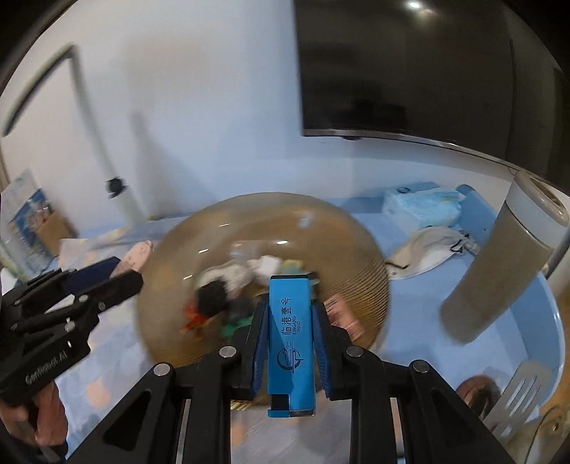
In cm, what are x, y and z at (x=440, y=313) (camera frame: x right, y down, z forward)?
(20.5, 8.3, 23.3)

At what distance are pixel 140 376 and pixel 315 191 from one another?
430 millimetres

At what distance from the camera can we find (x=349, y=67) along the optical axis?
181 mm

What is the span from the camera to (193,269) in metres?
0.28

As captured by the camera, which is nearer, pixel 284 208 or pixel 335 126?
pixel 335 126

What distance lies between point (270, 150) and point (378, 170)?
8.34 inches

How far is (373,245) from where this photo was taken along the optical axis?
235 millimetres

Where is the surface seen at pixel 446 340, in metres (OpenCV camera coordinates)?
(0.201, 0.111, 0.205)

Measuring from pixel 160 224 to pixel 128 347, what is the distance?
22.3 cm

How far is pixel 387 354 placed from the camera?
20.9 cm

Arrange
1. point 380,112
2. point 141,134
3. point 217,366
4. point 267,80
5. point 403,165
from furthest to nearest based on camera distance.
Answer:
point 403,165 → point 141,134 → point 267,80 → point 380,112 → point 217,366

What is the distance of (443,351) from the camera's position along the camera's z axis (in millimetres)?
195

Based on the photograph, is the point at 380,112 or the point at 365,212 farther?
the point at 365,212

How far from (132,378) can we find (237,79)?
1.501 feet

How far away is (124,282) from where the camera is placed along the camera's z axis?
118mm

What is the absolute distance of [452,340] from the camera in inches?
7.97

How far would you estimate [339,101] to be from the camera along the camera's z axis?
214mm

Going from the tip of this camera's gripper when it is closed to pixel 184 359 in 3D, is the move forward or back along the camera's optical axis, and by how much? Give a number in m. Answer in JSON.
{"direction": "forward", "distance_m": 0.050}

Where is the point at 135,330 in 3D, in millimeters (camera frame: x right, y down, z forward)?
(-218, 114, 245)

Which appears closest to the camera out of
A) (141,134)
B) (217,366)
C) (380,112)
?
(217,366)

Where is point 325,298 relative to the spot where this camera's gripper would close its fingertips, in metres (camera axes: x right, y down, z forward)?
(0.045, 0.020, 0.127)

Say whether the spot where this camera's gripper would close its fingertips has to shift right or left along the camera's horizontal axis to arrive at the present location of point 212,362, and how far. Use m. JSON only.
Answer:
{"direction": "left", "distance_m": 0.028}

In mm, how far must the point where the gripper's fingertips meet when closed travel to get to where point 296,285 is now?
17

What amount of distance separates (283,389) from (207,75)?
16.06 inches

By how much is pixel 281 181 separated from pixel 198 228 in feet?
0.63

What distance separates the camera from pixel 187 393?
2.42 inches
